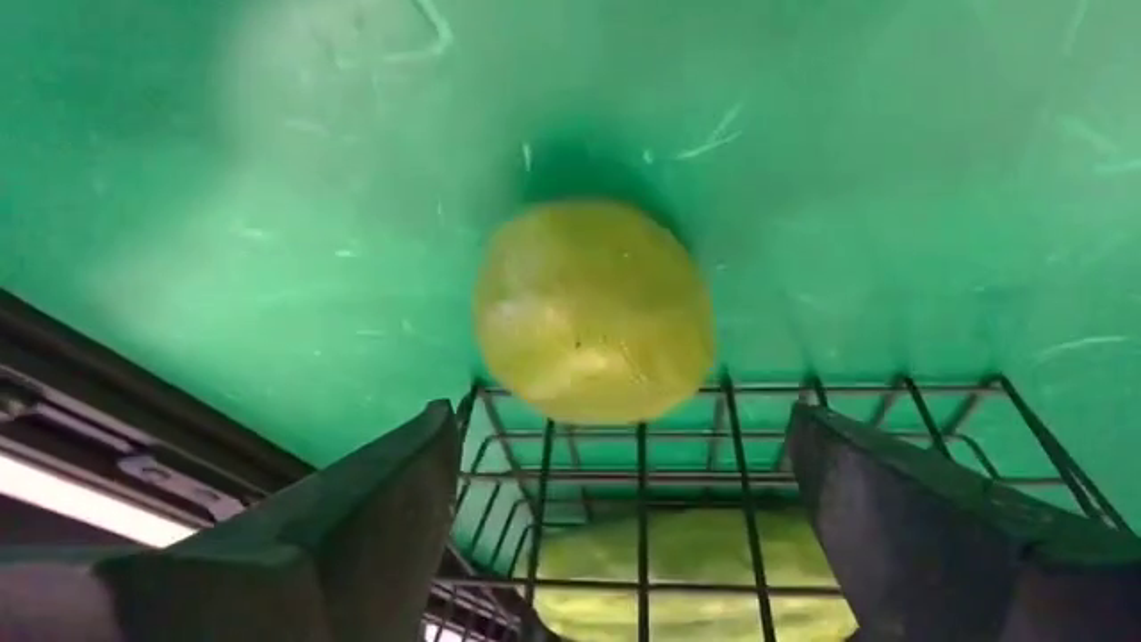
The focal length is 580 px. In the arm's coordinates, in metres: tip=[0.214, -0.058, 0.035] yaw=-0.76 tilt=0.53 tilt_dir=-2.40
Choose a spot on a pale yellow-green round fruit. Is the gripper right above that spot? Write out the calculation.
Pale yellow-green round fruit: pixel (592, 312)
Going straight down, the gripper lands at: (627, 384)
Error right in the picture ~ -0.008 m
Error up in the picture ~ 0.016 m
Picture right, in the arm's axes = (cos(yaw), sin(yaw)) = (cos(-0.76), sin(-0.76)) = (0.725, -0.689)
Picture up, in the arm's axes = (-sin(yaw), cos(yaw)) = (0.689, 0.725)
Move = error right * picture right + error up * picture up = -0.008 * (0.725, -0.689) + 0.016 * (0.689, 0.725) = (0.005, 0.017) m
New position = tip + move = (0.214, -0.058) + (0.005, 0.017) = (0.219, -0.041) m
Length of the move = sqrt(0.005**2 + 0.017**2) = 0.018 m
Lined up (within 0.02 m)? 0.018 < 0.02, so yes
